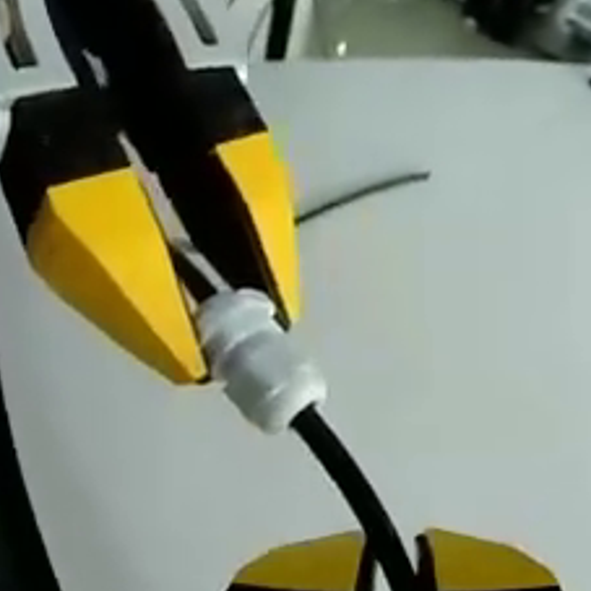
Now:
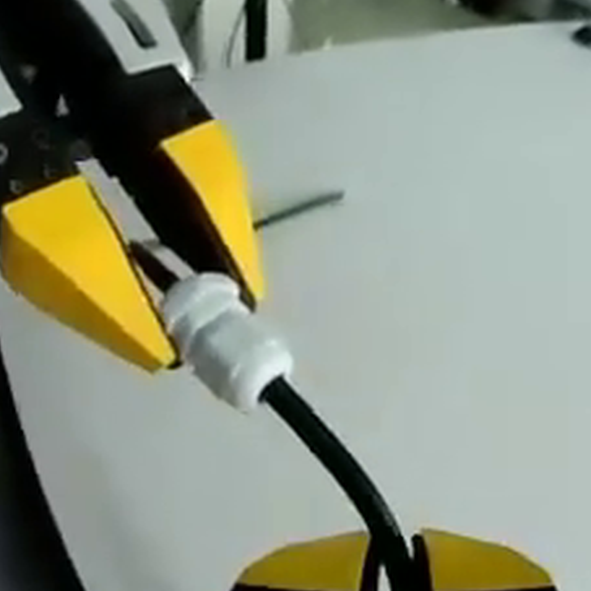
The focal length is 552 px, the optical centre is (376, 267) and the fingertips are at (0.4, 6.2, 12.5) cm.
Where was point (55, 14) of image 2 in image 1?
out of view
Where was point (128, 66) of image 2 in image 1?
[189, 61]
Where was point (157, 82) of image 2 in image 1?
[216, 82]
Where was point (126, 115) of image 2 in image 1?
[182, 111]
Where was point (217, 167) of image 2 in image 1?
[267, 181]
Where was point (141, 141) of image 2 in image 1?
[196, 142]
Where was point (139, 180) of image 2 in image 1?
[184, 181]
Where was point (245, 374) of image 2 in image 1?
[281, 399]
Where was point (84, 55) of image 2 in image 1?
[145, 41]
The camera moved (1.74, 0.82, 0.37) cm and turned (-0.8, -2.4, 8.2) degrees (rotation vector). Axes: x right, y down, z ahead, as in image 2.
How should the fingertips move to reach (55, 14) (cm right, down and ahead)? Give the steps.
In image 1: out of view, so can't triangulate
Estimated depth ≈ 13.1 cm
Right of the camera ≈ -9.5 cm
Down from the camera ≈ -7.5 cm
From the fingertips = (right, down, depth) - fingertips = (-9.5, -7.5, 13.1) - (0.4, 6.2, 12.5) = (-9.9, -13.7, 0.6) cm
If I closed now, would that point be between the fingertips? no
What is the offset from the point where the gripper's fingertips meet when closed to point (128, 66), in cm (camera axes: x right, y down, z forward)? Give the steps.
In image 1: (189, 61)
Lens distortion: too large to triangulate
Estimated depth ≈ 13.4 cm
Right of the camera ≈ -6.8 cm
Down from the camera ≈ -5.5 cm
From the fingertips = (right, down, depth) - fingertips = (-6.8, -5.5, 13.4) - (0.4, 6.2, 12.5) = (-7.2, -11.7, 0.9) cm
If I closed now, would that point be between the fingertips? no
